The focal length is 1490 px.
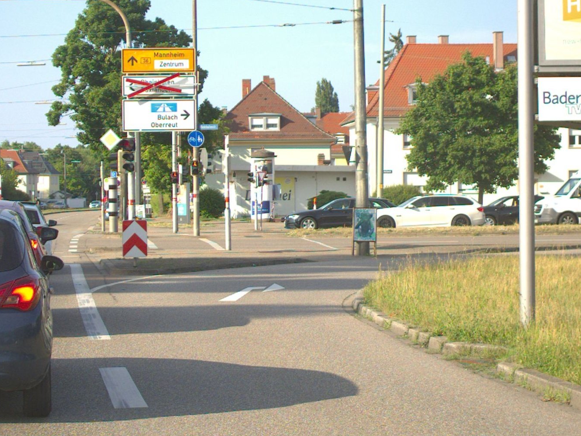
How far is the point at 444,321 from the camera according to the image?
1686 centimetres

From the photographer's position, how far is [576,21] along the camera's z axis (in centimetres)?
1575

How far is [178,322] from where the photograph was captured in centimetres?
1872

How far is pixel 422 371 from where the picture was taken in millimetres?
13877

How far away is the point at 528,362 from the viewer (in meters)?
13.4

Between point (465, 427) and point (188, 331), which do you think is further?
point (188, 331)

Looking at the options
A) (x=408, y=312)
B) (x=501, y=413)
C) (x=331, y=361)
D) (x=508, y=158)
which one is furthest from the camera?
(x=508, y=158)

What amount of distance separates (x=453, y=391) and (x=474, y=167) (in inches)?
2692

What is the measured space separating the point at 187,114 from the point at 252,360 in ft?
83.5

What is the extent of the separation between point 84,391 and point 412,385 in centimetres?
280

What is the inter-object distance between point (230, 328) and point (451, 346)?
3.38m

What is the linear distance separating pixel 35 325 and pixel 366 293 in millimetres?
15362

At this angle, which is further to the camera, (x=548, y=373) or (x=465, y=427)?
(x=548, y=373)

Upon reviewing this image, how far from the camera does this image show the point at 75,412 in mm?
10829

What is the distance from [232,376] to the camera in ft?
43.1

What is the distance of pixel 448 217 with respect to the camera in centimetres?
5770

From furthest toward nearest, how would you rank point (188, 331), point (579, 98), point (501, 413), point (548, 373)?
point (188, 331) → point (579, 98) → point (548, 373) → point (501, 413)

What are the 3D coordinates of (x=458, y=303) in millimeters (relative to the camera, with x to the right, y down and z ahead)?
(2166, 1091, 19309)

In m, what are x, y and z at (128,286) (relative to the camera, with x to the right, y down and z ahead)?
(-2.84, 1.19, 26.01)

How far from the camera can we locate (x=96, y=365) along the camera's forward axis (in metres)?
13.7

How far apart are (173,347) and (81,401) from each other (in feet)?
13.5

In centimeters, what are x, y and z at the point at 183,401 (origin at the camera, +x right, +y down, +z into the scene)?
(-82, 140, 1142)

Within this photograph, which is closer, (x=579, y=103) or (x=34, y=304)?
(x=34, y=304)
